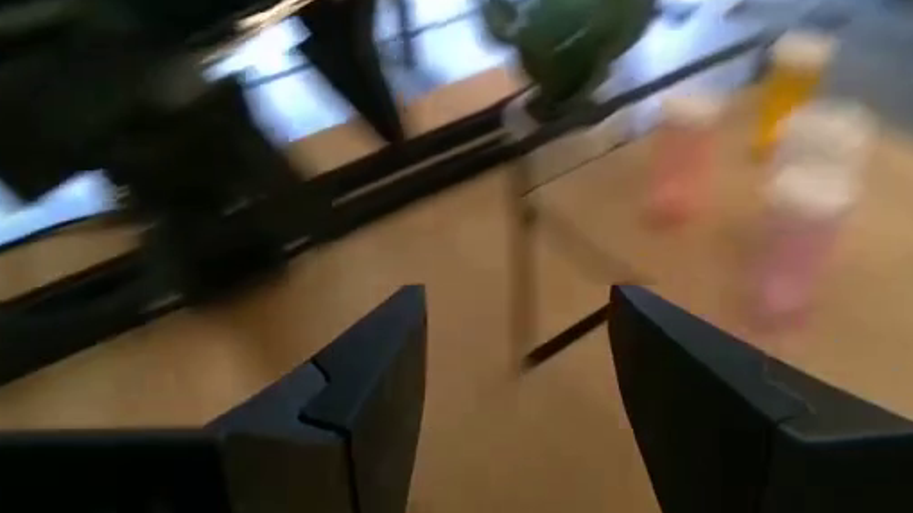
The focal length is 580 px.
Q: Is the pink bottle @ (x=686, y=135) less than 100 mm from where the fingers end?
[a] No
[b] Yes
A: a
